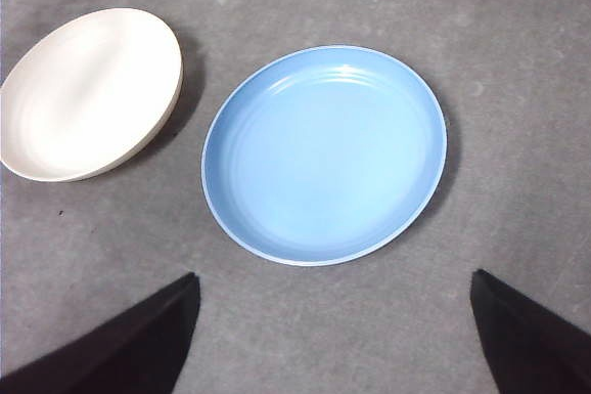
The blue plate located at (323, 154) less wide than 50 cm? (yes/no)
Yes.
I'd like the distance from the camera to the blue plate located at (323, 154). I need it in cm.
39.0 cm.
